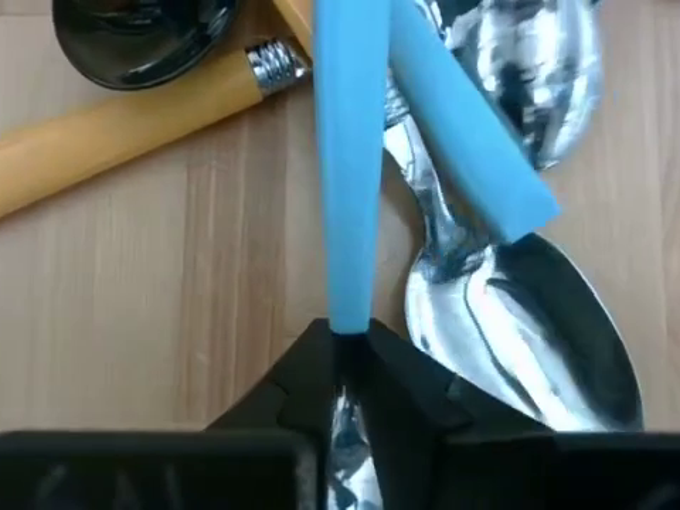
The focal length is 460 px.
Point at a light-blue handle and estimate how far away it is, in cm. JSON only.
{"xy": [473, 148], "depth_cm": 9.2}
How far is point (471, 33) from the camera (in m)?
0.098
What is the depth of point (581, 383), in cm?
9.6
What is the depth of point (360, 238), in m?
0.090
